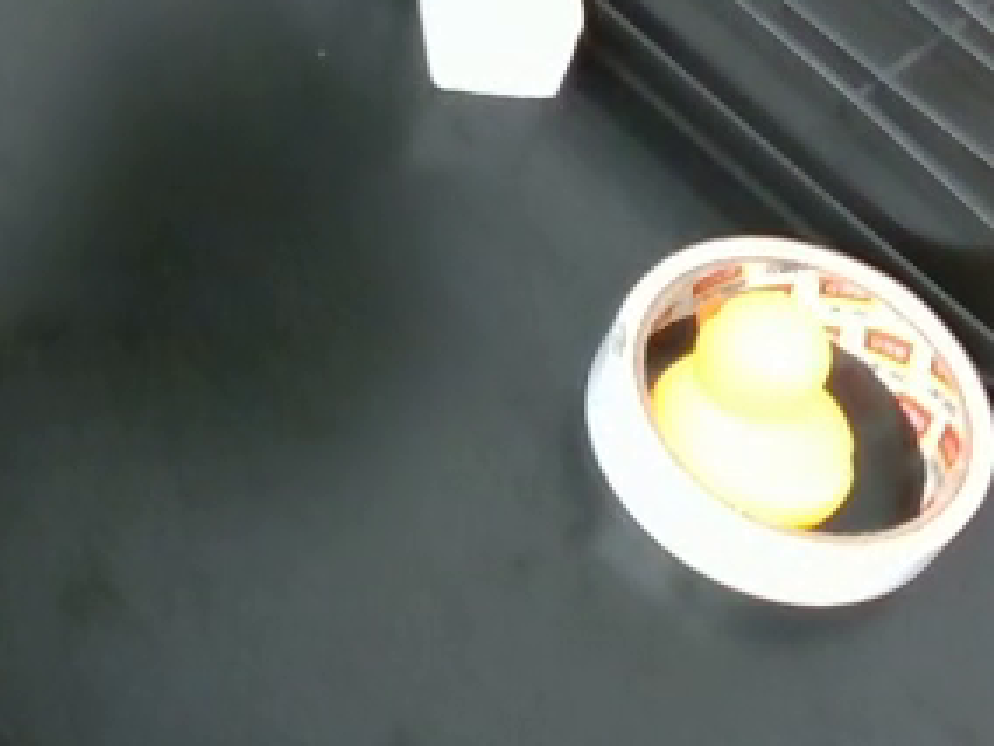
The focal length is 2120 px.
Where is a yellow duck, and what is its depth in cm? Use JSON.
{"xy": [750, 422], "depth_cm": 49.7}
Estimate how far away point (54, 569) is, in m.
0.466
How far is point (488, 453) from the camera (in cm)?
50.9
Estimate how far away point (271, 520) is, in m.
0.485
